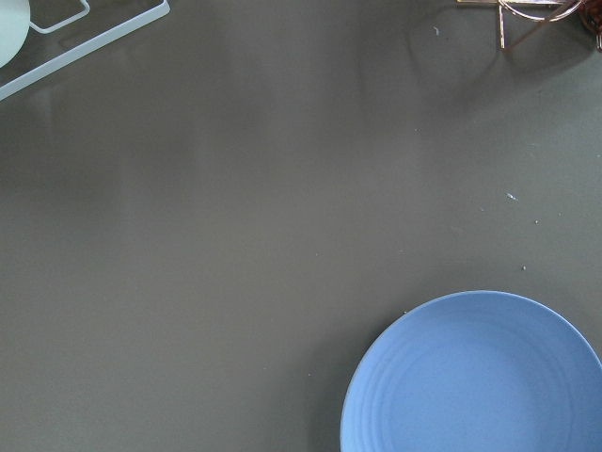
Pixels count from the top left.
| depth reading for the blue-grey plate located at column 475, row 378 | 37.1 cm. |
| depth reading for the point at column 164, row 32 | 36.2 cm. |
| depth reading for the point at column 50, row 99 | 35.6 cm. |
